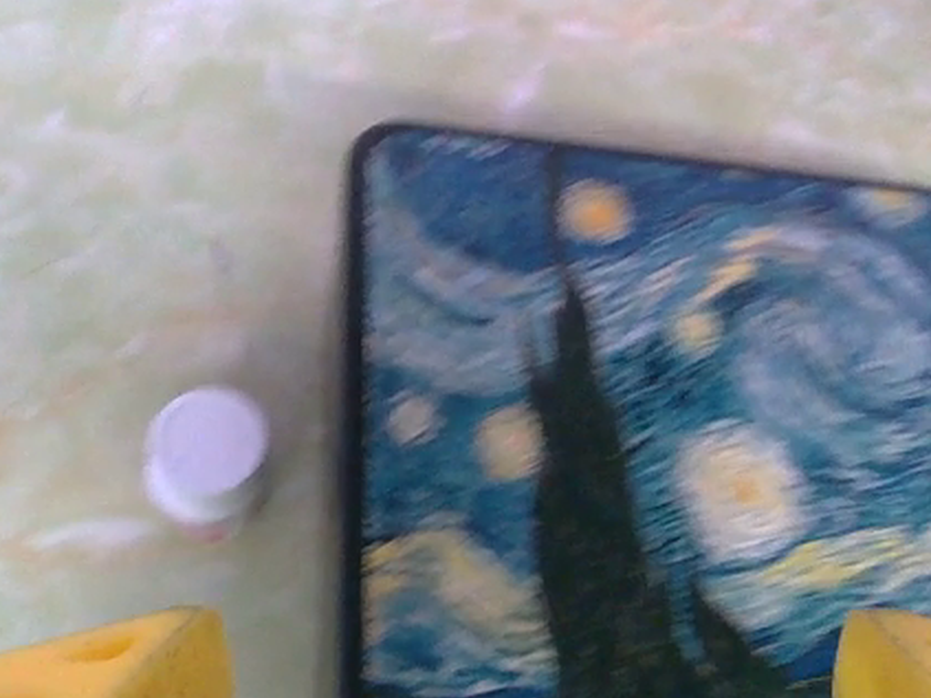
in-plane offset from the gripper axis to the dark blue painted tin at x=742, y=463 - 4.7 centimetres to the right and 4.9 centimetres down
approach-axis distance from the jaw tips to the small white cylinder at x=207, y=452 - 8.6 centimetres
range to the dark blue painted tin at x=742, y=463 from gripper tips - 11.1 centimetres
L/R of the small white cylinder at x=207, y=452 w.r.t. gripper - left
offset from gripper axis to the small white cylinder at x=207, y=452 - 7.4 centimetres to the left and 4.7 centimetres down
